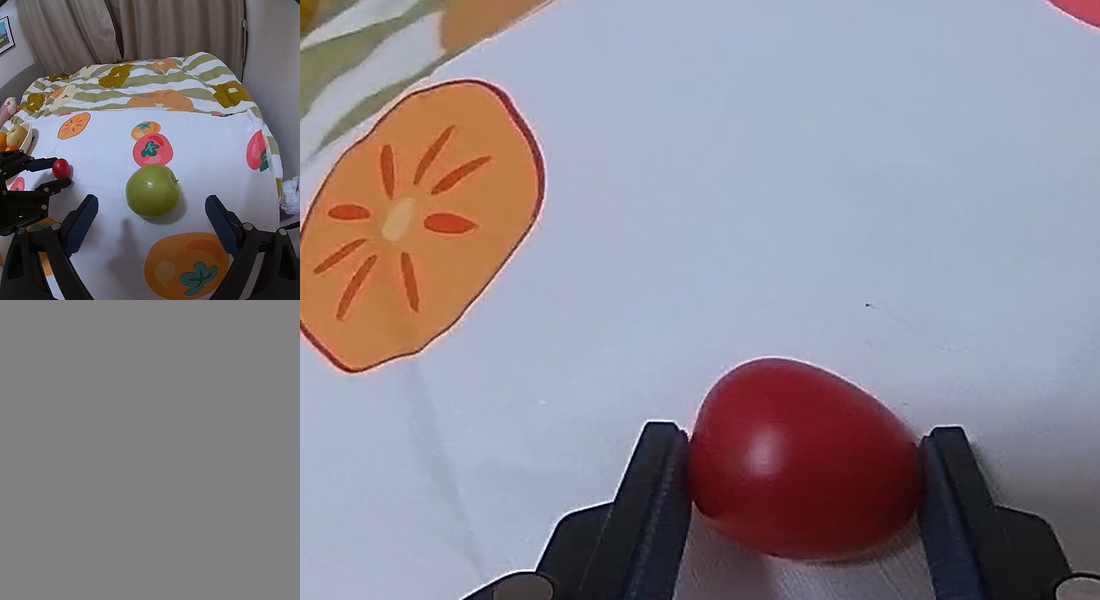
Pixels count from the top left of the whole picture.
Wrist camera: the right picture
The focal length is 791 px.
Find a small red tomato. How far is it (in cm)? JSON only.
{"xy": [802, 468], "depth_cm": 10.7}
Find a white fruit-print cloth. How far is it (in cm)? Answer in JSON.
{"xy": [814, 181], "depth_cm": 16.0}
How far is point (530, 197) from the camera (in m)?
0.175
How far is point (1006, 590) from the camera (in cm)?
7.9
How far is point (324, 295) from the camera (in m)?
0.175
